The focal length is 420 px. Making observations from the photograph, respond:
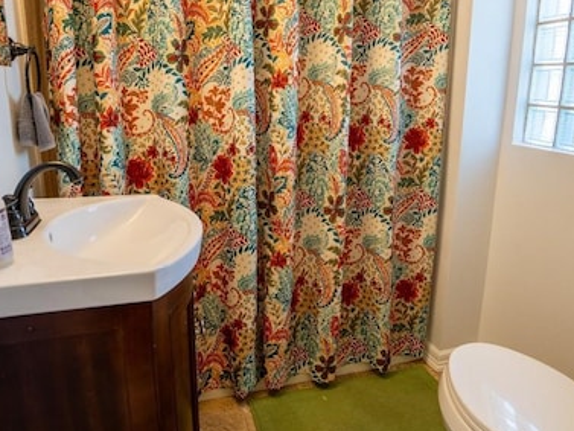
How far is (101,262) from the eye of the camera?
89 centimetres

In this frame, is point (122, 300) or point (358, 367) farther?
point (358, 367)

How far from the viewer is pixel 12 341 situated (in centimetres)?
86

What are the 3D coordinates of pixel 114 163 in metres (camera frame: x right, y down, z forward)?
(-0.56, -0.18, 1.45)

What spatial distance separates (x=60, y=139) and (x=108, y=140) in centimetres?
15

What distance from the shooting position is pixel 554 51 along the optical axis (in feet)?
4.92

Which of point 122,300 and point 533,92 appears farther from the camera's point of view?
point 533,92

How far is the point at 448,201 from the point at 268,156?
0.81m

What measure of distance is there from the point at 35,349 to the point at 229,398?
116cm

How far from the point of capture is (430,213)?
5.95ft

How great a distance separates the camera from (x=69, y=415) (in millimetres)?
931

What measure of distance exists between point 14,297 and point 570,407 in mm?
1337

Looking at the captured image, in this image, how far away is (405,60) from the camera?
5.51 feet

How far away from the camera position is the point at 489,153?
5.68 feet

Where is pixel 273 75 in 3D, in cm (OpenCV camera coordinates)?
(-4, -51, 151)

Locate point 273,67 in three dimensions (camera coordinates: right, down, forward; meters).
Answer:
(-0.04, -0.53, 1.51)

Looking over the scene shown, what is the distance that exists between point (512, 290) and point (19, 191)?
1781 mm

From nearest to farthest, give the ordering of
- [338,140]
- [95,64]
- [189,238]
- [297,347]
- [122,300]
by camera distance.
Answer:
[122,300]
[189,238]
[95,64]
[338,140]
[297,347]

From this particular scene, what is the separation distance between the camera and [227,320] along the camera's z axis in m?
1.74

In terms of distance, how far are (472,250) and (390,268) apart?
38cm

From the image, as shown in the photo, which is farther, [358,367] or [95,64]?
[358,367]

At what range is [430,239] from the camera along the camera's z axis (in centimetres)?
184

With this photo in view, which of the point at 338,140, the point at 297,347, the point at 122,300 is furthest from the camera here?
the point at 297,347
